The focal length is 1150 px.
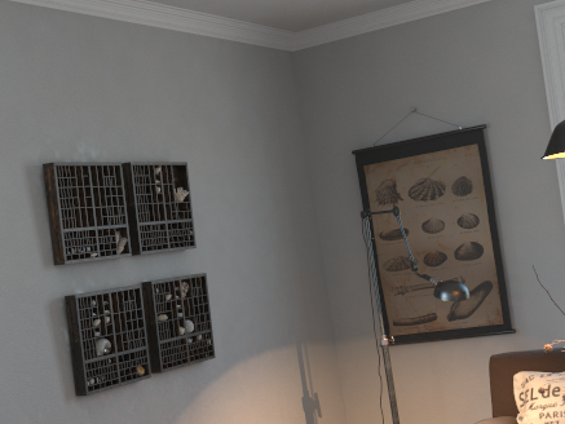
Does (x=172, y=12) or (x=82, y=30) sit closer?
(x=82, y=30)

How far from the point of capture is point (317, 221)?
6806 millimetres

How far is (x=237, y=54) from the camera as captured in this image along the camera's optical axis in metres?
6.25

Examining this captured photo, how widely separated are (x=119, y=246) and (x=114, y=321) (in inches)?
13.3

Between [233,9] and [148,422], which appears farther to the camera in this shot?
[233,9]

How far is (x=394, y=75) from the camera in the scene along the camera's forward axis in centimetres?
655

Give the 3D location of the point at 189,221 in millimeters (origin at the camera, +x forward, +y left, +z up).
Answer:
(5459, 444, -47)

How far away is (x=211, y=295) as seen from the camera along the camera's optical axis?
5650mm

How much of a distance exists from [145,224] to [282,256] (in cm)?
139

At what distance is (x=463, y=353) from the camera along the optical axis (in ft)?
21.0

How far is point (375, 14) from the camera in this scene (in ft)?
21.4

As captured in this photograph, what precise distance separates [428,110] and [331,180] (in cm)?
70

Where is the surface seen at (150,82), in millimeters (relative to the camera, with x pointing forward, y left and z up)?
(5469, 626, 612)

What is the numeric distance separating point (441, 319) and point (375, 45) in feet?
5.21

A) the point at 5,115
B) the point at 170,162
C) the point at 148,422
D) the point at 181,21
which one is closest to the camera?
the point at 5,115

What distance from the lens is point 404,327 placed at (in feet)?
21.5

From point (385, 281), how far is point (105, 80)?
2208 mm

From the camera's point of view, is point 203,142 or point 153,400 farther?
point 203,142

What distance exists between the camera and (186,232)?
544cm

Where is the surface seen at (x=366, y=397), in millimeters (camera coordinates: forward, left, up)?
(6695, -493, -1088)

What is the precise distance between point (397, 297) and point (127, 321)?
2123 millimetres

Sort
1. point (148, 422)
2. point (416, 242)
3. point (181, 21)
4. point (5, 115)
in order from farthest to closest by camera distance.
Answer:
point (416, 242) → point (181, 21) → point (148, 422) → point (5, 115)

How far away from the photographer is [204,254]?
5655 mm
